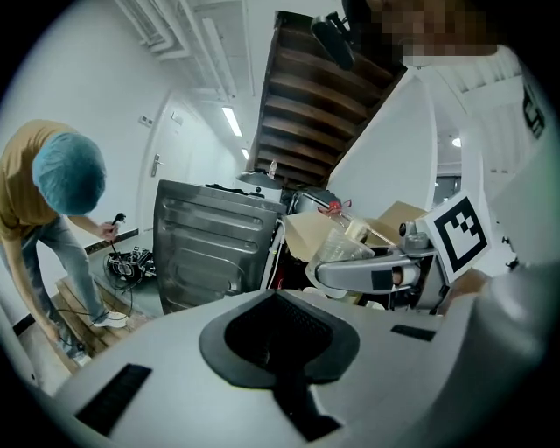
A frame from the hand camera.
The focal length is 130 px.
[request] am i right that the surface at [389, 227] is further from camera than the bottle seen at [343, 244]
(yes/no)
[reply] Yes
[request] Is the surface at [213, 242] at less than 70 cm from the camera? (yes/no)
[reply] Yes
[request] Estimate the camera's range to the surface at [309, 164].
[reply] The camera is 208.0 cm from the surface at [309, 164].
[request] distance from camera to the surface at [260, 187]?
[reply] Somewhere near 126.4 cm.
